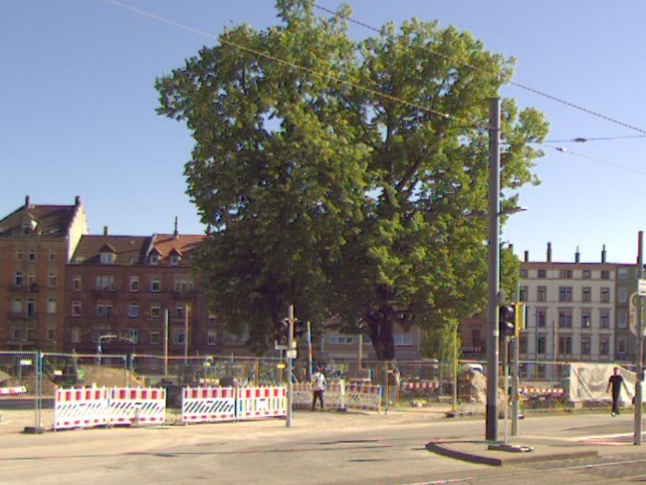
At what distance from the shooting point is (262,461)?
1513cm

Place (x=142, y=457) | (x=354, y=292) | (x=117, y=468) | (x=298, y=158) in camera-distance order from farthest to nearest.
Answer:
(x=298, y=158), (x=354, y=292), (x=142, y=457), (x=117, y=468)

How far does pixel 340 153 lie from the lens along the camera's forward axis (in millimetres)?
49513

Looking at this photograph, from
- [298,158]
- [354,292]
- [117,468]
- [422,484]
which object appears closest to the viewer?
[422,484]

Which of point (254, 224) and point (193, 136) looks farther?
point (193, 136)

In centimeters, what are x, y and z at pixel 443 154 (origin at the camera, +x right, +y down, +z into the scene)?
(673, -463, 5501)

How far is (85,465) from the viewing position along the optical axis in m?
14.5

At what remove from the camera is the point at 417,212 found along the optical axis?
49.5 meters

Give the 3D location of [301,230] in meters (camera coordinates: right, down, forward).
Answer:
(-1.07, -0.57, 51.60)

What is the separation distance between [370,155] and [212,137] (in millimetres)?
10424

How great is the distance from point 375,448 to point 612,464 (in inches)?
173

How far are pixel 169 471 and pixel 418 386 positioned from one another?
3522 centimetres

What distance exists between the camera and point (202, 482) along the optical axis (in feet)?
40.1

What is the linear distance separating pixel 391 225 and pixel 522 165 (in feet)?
28.3

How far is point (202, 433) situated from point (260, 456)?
21.3ft

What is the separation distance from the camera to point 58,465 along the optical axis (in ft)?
47.5

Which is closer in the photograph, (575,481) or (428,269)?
(575,481)

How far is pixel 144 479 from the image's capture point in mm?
12504

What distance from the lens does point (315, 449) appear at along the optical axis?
17540 mm

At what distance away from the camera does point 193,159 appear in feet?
186

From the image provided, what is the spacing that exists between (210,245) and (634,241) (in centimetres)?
3398

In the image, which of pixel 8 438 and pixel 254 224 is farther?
pixel 254 224

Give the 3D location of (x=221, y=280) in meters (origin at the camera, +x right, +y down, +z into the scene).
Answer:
(-5.27, 1.92, 51.49)
